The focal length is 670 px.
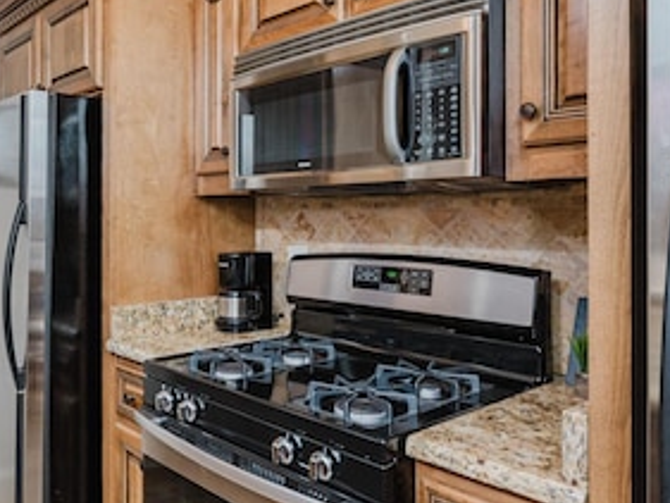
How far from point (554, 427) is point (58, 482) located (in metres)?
1.54

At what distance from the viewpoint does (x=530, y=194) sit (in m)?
1.97

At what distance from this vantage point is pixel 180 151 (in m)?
2.32

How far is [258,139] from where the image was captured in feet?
6.92

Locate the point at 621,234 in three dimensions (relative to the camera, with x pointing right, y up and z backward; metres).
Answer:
(0.40, 0.02, -1.10)

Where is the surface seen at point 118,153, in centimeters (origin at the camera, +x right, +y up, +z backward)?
(-73, 33, -214)

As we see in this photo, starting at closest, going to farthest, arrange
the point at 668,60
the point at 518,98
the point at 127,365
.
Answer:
the point at 668,60, the point at 518,98, the point at 127,365

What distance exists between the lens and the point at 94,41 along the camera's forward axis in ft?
7.07

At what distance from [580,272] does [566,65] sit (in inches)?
22.0

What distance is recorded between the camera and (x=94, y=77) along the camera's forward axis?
85.1 inches

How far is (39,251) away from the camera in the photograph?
204 centimetres

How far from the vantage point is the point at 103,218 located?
2.17 m

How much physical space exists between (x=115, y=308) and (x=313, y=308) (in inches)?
26.4

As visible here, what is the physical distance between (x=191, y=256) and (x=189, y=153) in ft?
1.22

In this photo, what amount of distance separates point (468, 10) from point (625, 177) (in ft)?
2.29

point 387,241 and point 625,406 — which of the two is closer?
point 625,406

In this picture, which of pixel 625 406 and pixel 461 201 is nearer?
pixel 625 406

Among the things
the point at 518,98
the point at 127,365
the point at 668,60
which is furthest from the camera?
the point at 127,365

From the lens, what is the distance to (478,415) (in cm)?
152

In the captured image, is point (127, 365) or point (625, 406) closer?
point (625, 406)

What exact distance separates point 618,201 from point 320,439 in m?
0.71

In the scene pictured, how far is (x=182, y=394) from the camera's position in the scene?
1.75 m

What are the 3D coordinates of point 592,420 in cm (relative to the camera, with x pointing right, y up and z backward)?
(37, -25, -113)
